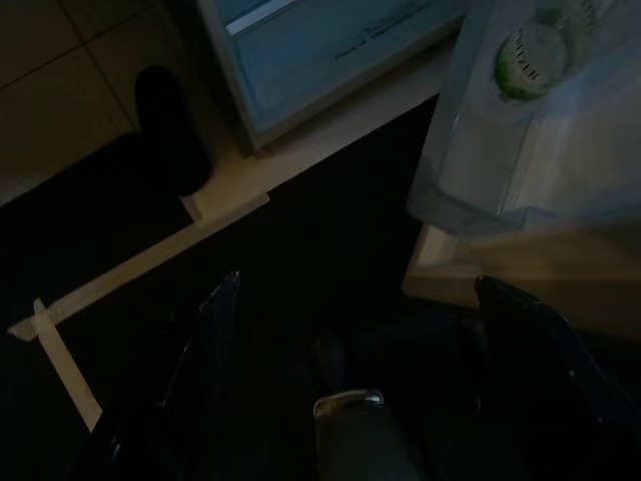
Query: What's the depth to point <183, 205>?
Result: 26.9 in
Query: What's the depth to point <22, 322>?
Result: 25.6 in
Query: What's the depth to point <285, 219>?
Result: 27.1 in
